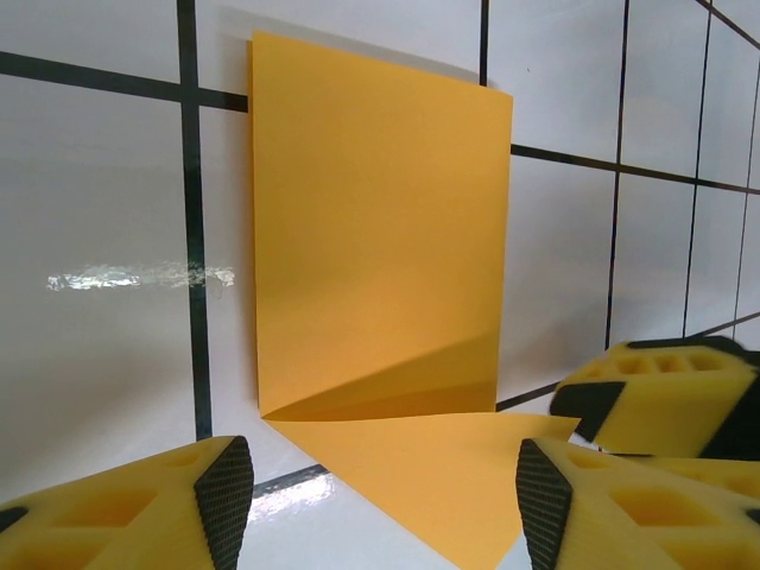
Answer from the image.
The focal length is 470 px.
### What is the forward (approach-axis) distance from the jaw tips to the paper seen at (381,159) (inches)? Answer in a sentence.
Moving straight along its axis, the tool tip reaches the level of the paper seen at (381,159) after 2.8 in.

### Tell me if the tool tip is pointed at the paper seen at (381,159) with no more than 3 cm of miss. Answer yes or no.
No

